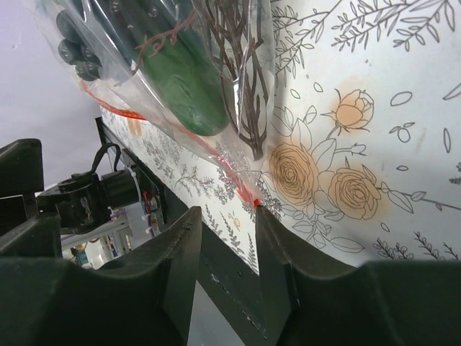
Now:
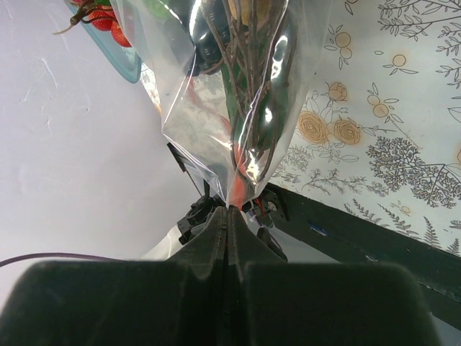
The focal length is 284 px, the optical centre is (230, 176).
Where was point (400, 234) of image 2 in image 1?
[233, 252]
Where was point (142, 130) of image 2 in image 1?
[72, 94]
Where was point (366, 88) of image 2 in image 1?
hidden
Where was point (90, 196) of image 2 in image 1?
out of view
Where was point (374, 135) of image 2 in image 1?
hidden
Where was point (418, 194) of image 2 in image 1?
[245, 205]
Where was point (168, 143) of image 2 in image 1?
[97, 119]
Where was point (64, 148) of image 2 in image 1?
out of view
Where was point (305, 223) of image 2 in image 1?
hidden
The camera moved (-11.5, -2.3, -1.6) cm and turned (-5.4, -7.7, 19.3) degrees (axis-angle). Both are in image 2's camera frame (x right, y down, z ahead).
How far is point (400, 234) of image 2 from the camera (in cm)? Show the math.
Same point in image 1: (233, 252)
Lens distortion: small
Without the rotation = (233, 252) rotated by (5.4, 7.7, -19.3) degrees = (291, 214)
Shift in x = 291 − 400 = -109 px
Pixels from centre = 291 − 230 = 61 px
Depth = (focal length × move right − pixels from centre × move ahead) / shift = (284 × (-11.5) − 61 × (-1.6)) / (-109) = (-3266 − (-97.6)) / (-109) = -3168.4 / (-109) = 29.1 cm
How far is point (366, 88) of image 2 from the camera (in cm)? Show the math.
Same point in image 1: hidden, so can't triangulate
Depth ≈ 21.5 cm
